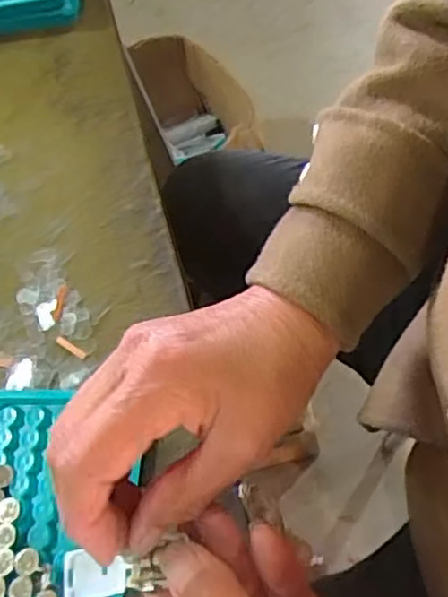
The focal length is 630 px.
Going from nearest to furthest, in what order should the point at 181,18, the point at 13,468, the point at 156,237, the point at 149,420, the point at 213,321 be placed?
the point at 149,420 < the point at 213,321 < the point at 13,468 < the point at 156,237 < the point at 181,18

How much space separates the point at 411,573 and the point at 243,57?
123.4 centimetres

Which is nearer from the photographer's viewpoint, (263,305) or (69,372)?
(263,305)

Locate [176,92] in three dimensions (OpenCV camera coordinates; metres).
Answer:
(-0.087, -0.373, 1.118)

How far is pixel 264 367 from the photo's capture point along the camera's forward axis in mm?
256

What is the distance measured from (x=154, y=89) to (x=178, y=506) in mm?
972

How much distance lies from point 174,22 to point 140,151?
119.3 cm

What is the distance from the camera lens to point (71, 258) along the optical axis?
1.318 feet

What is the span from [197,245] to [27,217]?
124 millimetres

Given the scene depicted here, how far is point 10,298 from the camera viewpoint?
39.7 centimetres

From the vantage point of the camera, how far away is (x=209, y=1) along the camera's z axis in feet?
4.773

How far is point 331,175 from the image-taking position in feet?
0.921

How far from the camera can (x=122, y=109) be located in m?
0.440

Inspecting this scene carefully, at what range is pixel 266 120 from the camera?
1.251m

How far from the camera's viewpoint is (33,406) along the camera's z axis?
0.365 metres

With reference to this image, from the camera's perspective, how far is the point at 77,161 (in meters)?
0.432

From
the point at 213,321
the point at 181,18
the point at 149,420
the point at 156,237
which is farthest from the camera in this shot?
the point at 181,18

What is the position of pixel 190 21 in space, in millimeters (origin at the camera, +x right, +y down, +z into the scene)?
(-83, -664, 1460)

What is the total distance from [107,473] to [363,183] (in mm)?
155

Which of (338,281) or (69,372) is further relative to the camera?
(69,372)

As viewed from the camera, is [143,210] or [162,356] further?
[143,210]

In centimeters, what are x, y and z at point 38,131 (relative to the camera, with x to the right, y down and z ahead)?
(-12.9, -11.8, 44.7)

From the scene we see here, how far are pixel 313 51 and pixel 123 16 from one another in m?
0.473
